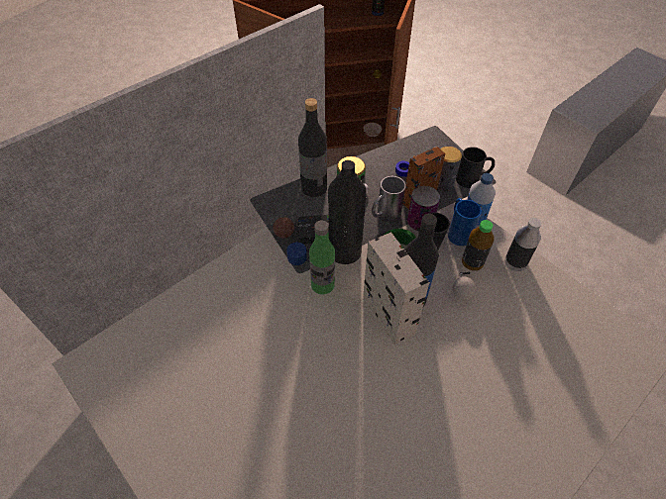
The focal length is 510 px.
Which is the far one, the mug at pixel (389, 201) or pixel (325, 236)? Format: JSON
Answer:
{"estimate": "mug at pixel (389, 201)"}
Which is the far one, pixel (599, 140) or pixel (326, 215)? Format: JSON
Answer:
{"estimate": "pixel (599, 140)"}
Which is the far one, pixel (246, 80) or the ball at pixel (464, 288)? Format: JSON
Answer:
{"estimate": "pixel (246, 80)"}
